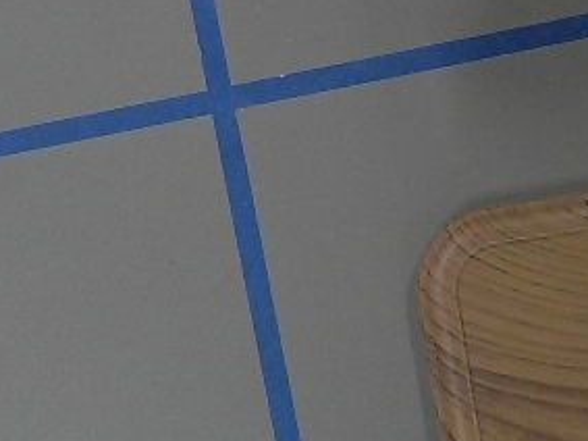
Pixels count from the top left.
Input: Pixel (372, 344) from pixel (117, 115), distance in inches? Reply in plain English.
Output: ~5.6 inches
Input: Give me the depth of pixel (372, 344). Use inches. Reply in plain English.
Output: Looks like 15.7 inches.
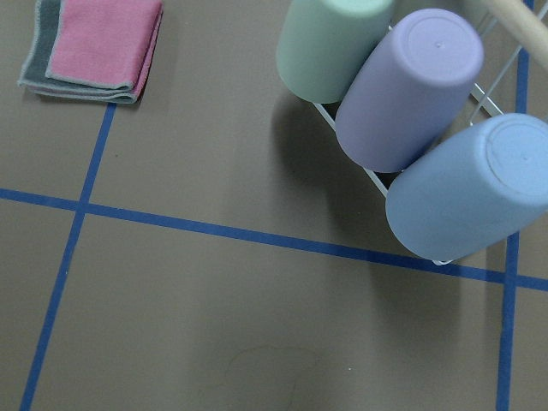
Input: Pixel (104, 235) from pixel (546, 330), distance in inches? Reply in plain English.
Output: ~15.8 inches
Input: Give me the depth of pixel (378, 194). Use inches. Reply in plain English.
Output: Looks like 14.3 inches.
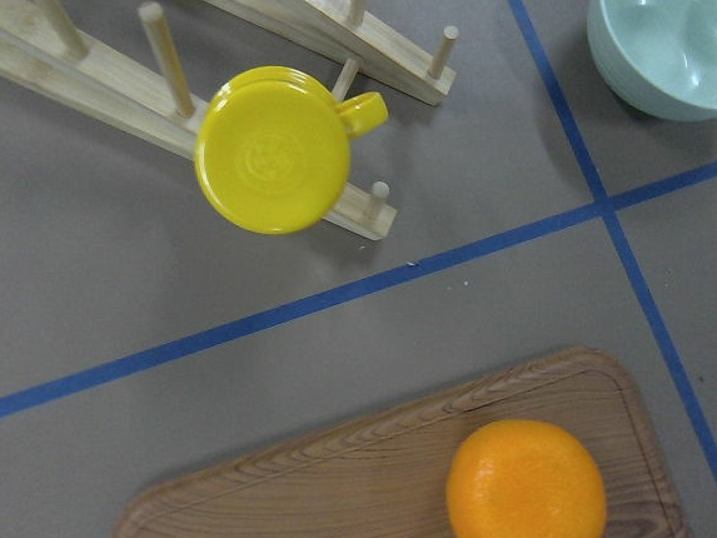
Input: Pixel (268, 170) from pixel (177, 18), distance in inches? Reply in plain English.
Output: ~7.0 inches
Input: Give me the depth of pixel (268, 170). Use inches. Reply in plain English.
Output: Looks like 9.8 inches.
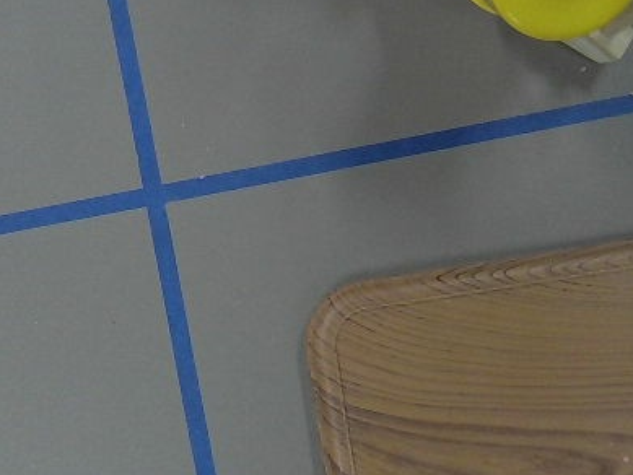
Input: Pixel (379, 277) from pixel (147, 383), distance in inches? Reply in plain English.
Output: ~5.3 inches
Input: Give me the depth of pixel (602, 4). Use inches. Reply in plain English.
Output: Looks like 12.4 inches.
